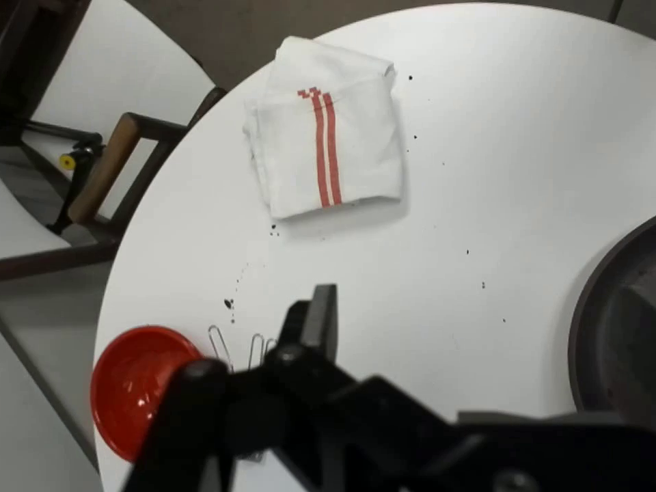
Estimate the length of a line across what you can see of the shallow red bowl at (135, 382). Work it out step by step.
True size ≈ 15.0 cm
Edges: (100, 434), (170, 328)
Size in the image = sqrt((170 - 100)^2 + (434 - 328)^2) = 127 px
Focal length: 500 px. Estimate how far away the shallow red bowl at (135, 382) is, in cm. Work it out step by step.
Distance = focal length * true size / size in the image = 500 * 15.0 / 127 = 59.1 cm
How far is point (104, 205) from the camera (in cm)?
103.1
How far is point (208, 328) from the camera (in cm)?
66.0
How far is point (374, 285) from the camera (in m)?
0.603
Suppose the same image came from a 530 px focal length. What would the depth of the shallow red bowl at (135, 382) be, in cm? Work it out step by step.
Distance = focal length * true size / size in the image = 530 * 15.0 / 127 = 62.6 cm
